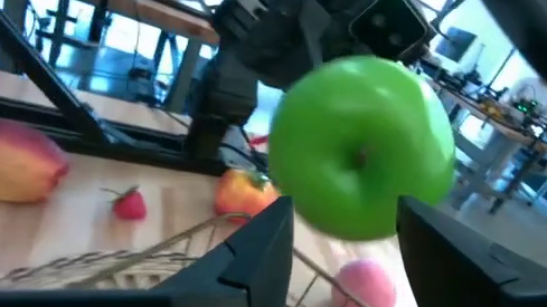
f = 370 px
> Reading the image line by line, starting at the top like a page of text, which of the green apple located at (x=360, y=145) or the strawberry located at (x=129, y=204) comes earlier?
The green apple.
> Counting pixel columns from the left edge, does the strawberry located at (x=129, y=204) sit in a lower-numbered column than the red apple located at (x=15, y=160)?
No.
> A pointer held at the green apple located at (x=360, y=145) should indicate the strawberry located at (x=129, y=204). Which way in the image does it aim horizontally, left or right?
Left.
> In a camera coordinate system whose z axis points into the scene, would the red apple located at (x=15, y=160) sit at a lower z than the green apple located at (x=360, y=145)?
No.
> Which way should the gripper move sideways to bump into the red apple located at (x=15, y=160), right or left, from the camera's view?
Left.
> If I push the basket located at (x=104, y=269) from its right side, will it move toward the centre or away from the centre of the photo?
Away from the centre.
